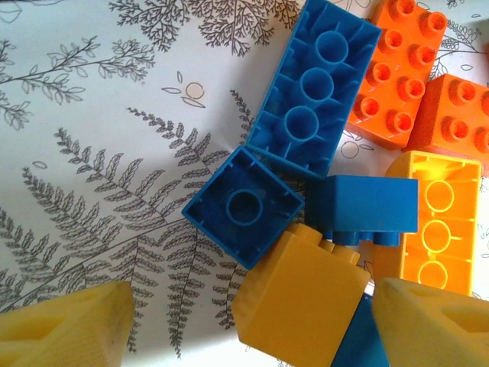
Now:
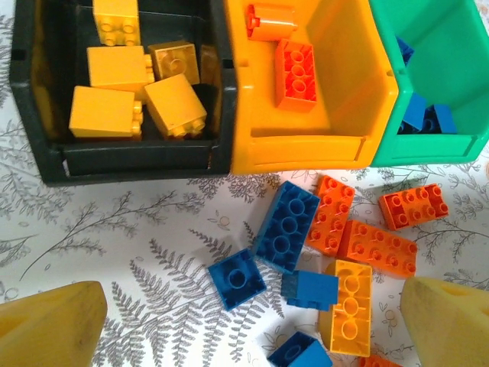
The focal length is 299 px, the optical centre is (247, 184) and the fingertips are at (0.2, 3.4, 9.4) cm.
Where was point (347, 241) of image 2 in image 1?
[431, 118]
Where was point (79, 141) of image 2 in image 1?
out of view
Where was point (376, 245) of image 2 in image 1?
[486, 122]
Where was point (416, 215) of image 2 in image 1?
out of view
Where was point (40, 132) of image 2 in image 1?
out of view
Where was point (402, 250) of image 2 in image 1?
out of view
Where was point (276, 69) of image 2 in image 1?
out of view
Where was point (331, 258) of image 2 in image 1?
[397, 152]
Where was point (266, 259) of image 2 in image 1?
[272, 154]
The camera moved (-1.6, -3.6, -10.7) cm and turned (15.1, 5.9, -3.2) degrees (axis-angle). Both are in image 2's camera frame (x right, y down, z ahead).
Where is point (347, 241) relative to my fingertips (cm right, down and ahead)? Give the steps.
Same point in image 1: (431, 118)
Lens distortion: small
With the camera's turn undone = (431, 118) rotated by (-15.1, -5.9, 3.2) degrees = (389, 208)
Disparity in x = 389 - 347 = 42 px
Pixels from centre = 389 - 247 = 142 px
Depth = (focal length × move right - pixels from centre × move ahead) / disparity = (299 × (-1.6) - 142 × (-10.7)) / 42 = (-478.4 - (-1519.4)) / 42 = 1041 / 42 = 24.8 cm
Right of the camera = (x - centre x) × depth / focal length = (347 - 247) × 24.8 / 299 = 8.3 cm
Down from the camera = (y - centre y) × depth / focal length = (241 - 184) × 24.8 / 299 = 4.7 cm
From the fingertips = (right, down, depth) - fingertips = (8.3, 4.7, 24.8) - (0.2, 3.4, 9.4) = (8.1, 1.3, 15.4) cm
Would the fingertips close on that exact spot? no
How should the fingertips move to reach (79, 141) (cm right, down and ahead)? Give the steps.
Same point in image 1: out of view, so can't triangulate
Estimated depth ≈ 20.6 cm
Right of the camera = (x - centre x) × depth / focal length = (79 - 247) × 20.6 / 299 = -11.6 cm
Down from the camera = (y - centre y) × depth / focal length = (141 - 184) × 20.6 / 299 = -3.0 cm
From the fingertips = (right, down, depth) - fingertips = (-11.6, -3.0, 20.6) - (0.2, 3.4, 9.4) = (-11.8, -6.4, 11.2) cm
Would the fingertips close on that exact spot? no
